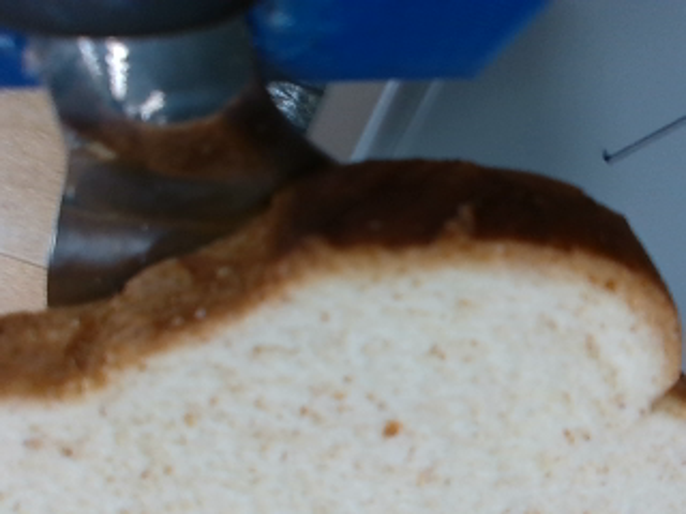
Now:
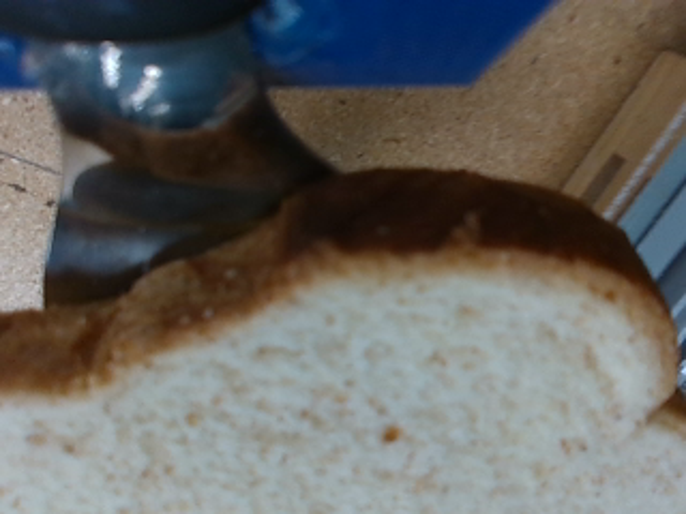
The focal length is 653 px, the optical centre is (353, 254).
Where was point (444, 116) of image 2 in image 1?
out of view
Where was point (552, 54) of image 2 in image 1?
out of view
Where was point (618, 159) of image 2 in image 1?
out of view
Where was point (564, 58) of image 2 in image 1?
out of view
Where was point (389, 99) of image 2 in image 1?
out of view
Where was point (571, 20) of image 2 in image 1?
out of view
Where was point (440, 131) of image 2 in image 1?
out of view
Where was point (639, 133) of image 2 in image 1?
out of view
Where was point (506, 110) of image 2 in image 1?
out of view
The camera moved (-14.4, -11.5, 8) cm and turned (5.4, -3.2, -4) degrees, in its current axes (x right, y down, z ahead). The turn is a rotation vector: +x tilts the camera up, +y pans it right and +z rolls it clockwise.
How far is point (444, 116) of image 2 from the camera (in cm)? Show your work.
Match in image 1: out of view, so can't triangulate
Depth by eye ~ 26.5 cm
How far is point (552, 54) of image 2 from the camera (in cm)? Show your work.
Match in image 1: out of view, so can't triangulate
Depth by eye ~ 25.9 cm
